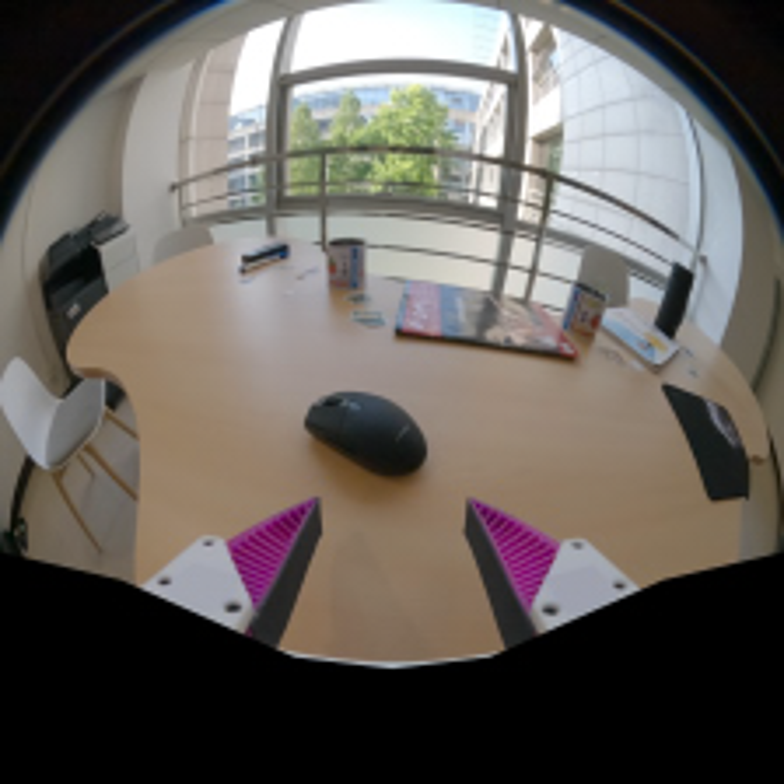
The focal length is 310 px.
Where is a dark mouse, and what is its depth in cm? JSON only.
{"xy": [372, 432], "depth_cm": 23.5}
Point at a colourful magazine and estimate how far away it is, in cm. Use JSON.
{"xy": [442, 313], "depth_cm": 46.1}
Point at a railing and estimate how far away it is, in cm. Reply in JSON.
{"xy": [323, 201], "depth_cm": 154.7}
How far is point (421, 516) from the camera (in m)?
0.216
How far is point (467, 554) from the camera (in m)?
0.192
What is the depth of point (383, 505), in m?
0.222
